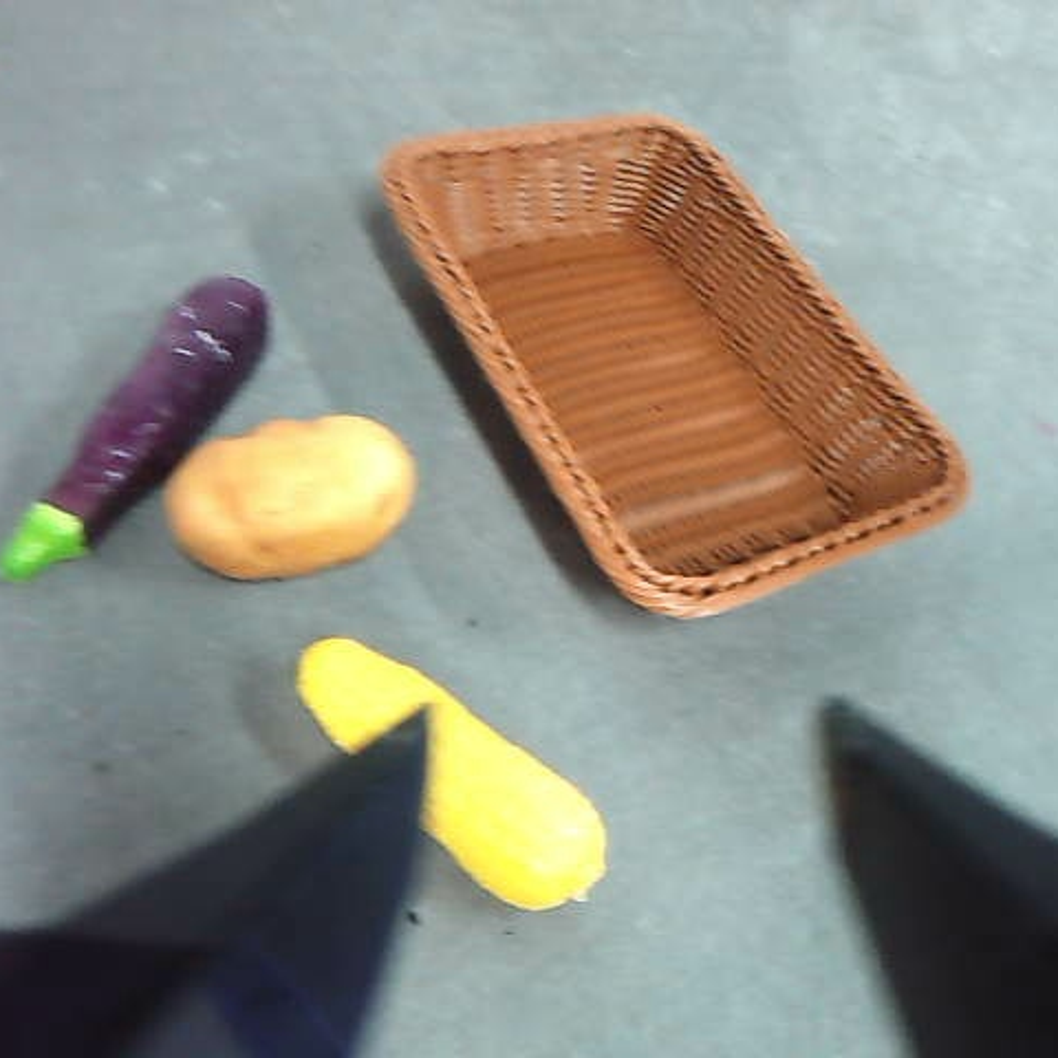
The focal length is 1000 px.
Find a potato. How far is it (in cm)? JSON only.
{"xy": [287, 497], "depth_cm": 38.1}
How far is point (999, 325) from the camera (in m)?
0.657
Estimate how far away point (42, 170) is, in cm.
51.6
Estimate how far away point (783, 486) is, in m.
0.513
